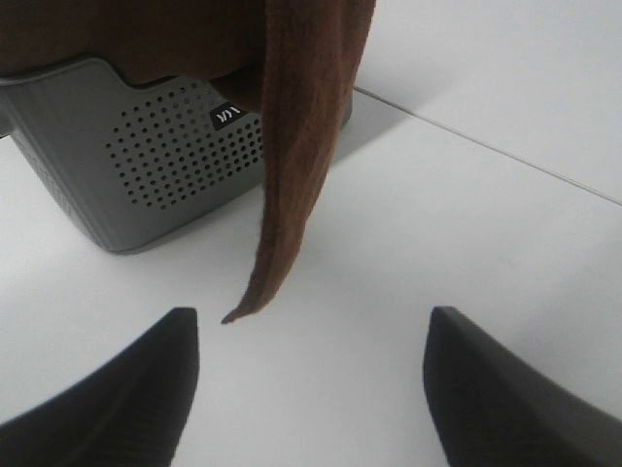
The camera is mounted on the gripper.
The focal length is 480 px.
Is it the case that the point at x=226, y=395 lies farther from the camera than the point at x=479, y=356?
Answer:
Yes
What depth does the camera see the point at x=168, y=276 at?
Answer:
36.8 cm
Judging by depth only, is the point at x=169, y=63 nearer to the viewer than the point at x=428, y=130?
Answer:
Yes
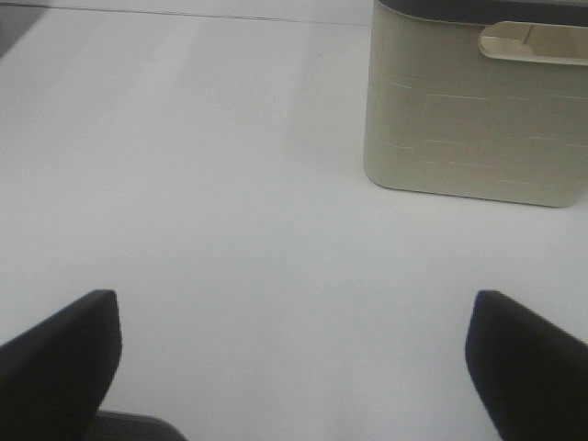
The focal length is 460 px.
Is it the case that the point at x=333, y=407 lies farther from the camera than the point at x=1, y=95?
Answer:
No
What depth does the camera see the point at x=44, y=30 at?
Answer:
67.0 cm
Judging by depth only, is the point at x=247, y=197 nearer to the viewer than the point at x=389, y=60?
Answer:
No
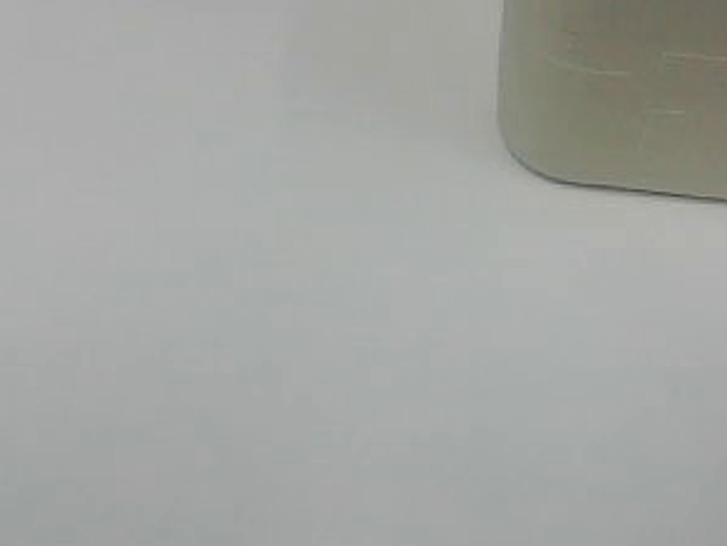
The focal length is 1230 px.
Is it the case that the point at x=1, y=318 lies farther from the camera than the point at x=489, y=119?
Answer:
No
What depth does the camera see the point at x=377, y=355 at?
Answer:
41.8 cm
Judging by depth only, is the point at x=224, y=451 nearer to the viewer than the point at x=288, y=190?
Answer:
Yes
